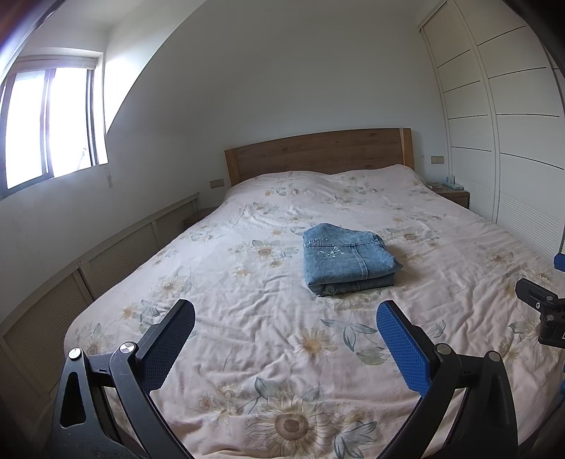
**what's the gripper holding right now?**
the gripper isn't holding anything.

**Let me know the depth of the curved wooden headboard at (318, 154). Give it in cm. Digits only.**
180

**Say the depth of the faded blue denim garment at (350, 261). Give it in cm. Digits only.**
52

**Estimate the camera's range to the surface at (203, 290). Give it in cm. Digits only.**
58

**What's the depth of the surface at (370, 186) in this frame, in cm? Digits only.**
139

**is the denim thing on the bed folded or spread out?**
it's folded up into a neat stack.

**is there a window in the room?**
yes, on the left

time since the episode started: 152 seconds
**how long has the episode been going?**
it's been going for 152 seconds.

